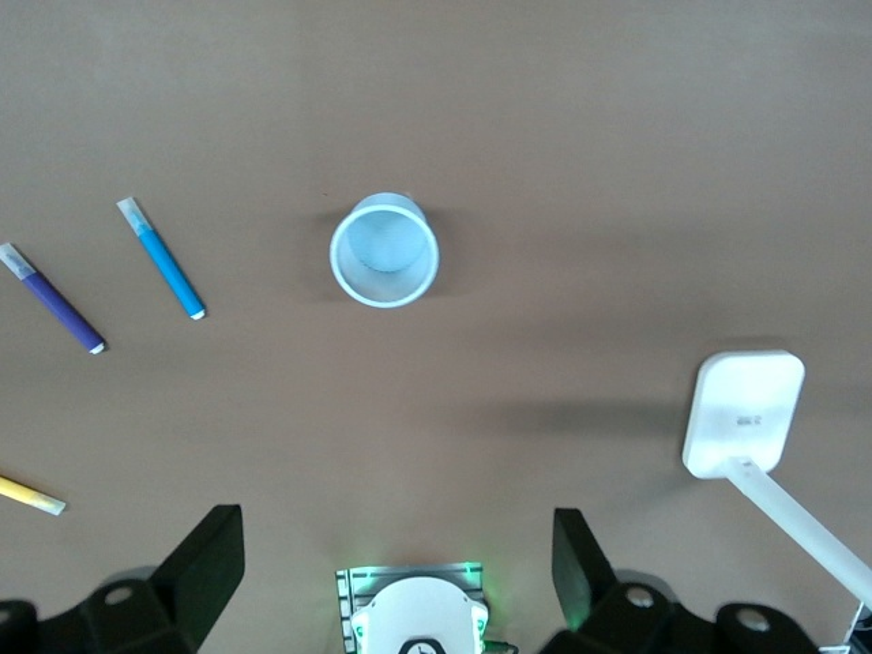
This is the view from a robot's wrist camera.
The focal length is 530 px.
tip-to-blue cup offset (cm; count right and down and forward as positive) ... (-4.1, -9.6, 39.1)
